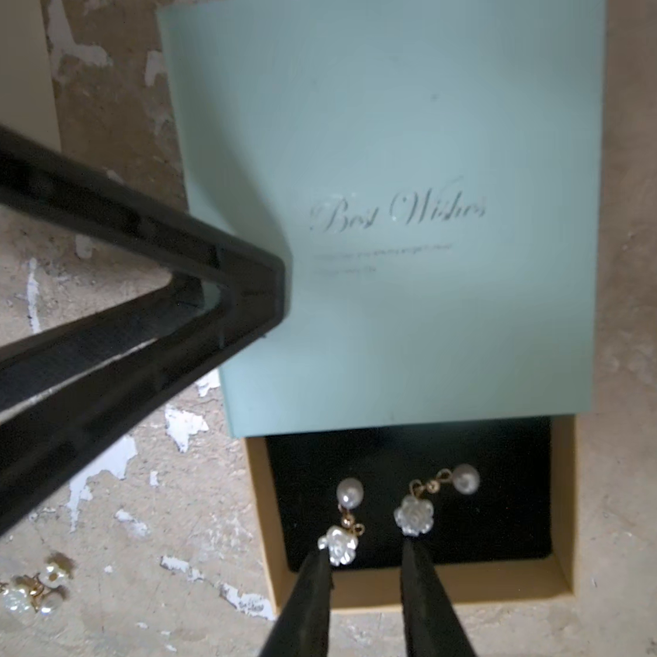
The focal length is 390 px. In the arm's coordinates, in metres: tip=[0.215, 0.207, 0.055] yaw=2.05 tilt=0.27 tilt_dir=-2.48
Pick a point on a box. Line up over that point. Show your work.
Box: pixel (387, 211)
Spot straight below the gripper: (369, 498)
Offset right in the picture ≈ 0.003 m
Offset up in the picture ≈ 0.080 m
Picture right, in the arm's axes = (cos(yaw), sin(yaw)) = (cos(2.05), sin(2.05)) = (-0.461, 0.887)
Picture up, in the arm's axes = (-sin(yaw), cos(yaw)) = (-0.887, -0.461)
Move = offset right * picture right + offset up * picture up = 0.003 * (-0.461, 0.887) + 0.080 * (-0.887, -0.461) = (-0.072, -0.034) m
New position = tip + move = (0.215, 0.207) + (-0.072, -0.034) = (0.143, 0.173) m
Distance to move = sqrt((-0.072)^2 + (-0.034)^2) = 0.080 m
Lined up already (within 0.02 m)? 0.080 >= 0.02, so no
